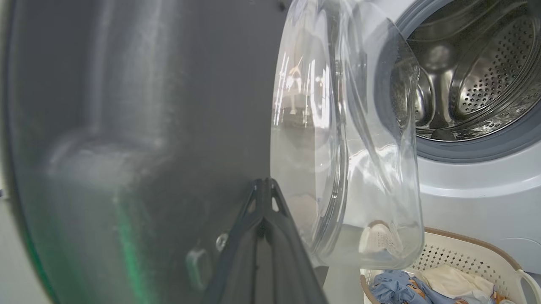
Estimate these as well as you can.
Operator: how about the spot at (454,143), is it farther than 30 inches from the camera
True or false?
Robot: false
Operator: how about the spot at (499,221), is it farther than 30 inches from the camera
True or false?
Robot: false
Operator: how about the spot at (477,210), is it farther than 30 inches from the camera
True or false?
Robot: false
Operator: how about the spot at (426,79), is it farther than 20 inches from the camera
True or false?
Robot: true
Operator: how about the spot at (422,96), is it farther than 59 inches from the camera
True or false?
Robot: false
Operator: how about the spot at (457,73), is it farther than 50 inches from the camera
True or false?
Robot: false
